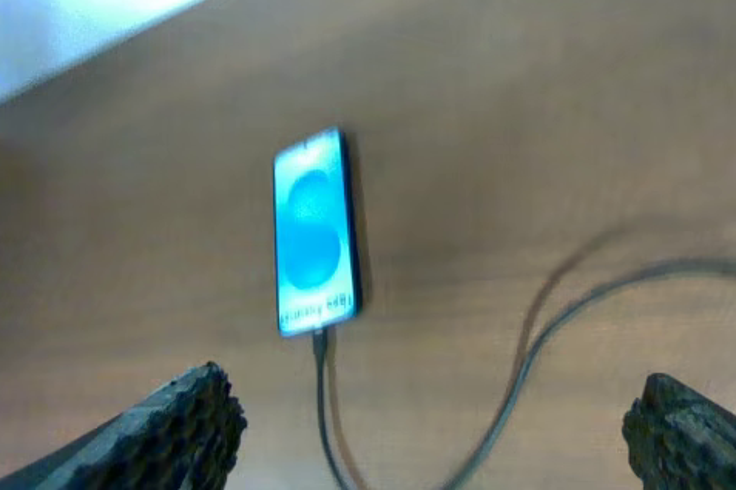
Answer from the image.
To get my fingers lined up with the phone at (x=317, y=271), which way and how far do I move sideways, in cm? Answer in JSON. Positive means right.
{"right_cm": -9.3}
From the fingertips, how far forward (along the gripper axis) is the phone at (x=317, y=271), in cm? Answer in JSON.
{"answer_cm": 25.1}
